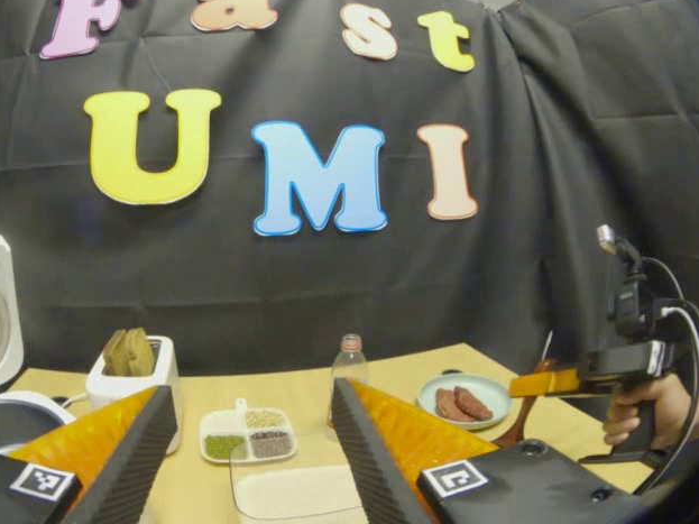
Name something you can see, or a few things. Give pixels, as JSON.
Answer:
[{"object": "rice tray", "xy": [297, 502]}]

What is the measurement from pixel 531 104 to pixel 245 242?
3.657ft

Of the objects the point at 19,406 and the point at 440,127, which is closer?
the point at 19,406

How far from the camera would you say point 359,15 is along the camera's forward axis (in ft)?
2.925

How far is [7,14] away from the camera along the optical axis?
43.4 cm

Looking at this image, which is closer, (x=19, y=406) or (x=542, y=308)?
(x=19, y=406)

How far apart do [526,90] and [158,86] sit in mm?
1217

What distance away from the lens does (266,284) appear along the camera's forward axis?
90.9 cm

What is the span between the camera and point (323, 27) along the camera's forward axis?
0.858 m

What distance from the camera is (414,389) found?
811 millimetres

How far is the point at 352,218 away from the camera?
0.952 m

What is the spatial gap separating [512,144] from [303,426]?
1.097m

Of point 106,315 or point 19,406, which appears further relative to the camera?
point 106,315

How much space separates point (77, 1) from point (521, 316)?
1.753 m

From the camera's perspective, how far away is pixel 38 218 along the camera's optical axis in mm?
639

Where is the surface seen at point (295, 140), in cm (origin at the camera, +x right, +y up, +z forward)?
(-12.8, 35.6, 87.0)

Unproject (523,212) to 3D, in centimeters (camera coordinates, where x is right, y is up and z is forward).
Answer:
(58.9, 16.6, 108.0)

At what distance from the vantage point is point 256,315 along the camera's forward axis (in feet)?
2.993
